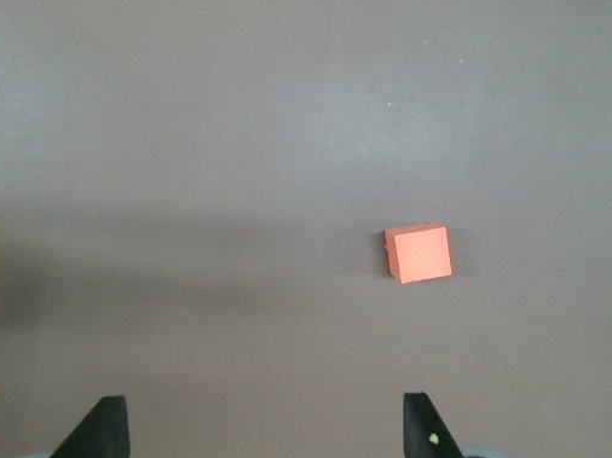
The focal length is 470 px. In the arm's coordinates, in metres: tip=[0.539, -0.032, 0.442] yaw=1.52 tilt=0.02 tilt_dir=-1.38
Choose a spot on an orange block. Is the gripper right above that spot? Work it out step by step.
Orange block: pixel (417, 247)
Spot straight below the gripper: (292, 235)
Gap right in the picture ≈ 0.148 m
Gap up in the picture ≈ -0.009 m
Picture right, in the arm's axes = (cos(yaw), sin(yaw)) = (cos(1.52), sin(1.52)) = (0.051, 0.999)
Picture up, in the arm's axes = (-sin(yaw), cos(yaw)) = (-0.999, 0.051)
Move = gap right × picture right + gap up × picture up = 0.148 × (0.051, 0.999) + (-0.009) × (-0.999, 0.051) = (0.017, 0.147) m
Goal = tip + move = (0.539, -0.032) + (0.017, 0.147) = (0.556, 0.115) m
Distance to move = √(0.017² + 0.147²) = 0.148 m
Lined up (within 0.02 m)? 0.148 ≥ 0.02, so no
